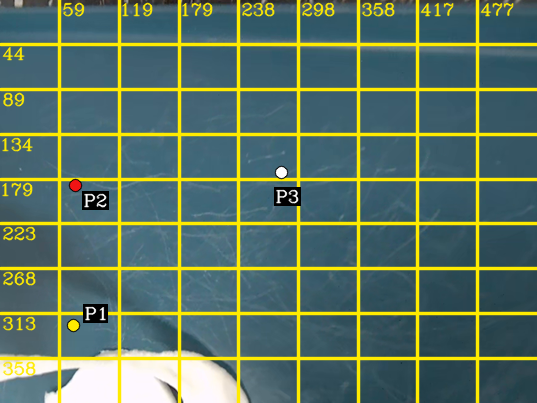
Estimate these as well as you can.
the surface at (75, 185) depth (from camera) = 7.2 inches
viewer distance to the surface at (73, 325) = 6.6 inches
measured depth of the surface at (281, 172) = 6.4 inches
